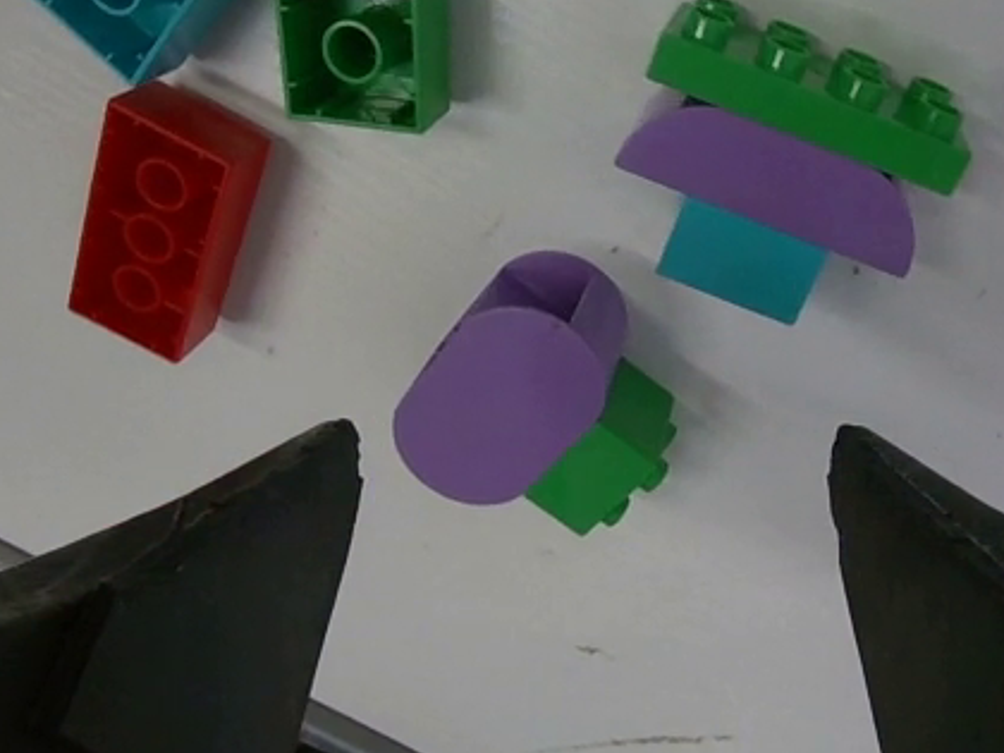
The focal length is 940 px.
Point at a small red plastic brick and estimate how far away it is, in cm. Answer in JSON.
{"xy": [182, 163], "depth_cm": 21.8}
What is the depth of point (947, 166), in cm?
17.8
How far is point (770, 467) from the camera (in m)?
0.257
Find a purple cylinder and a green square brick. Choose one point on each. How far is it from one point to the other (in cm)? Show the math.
Purple cylinder: pixel (512, 390), depth ~ 22.0 cm
Green square brick: pixel (362, 34), depth ~ 20.3 cm
Gap in the image plane ~ 8.4 cm
Depth gap = 22.0 - 20.3 = 1.7 cm
Distance = sqrt(gap in the image plane**2 + depth gap**2) = sqrt(8.4**2 + 1.7**2) = 8.6 cm
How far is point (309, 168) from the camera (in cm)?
23.6
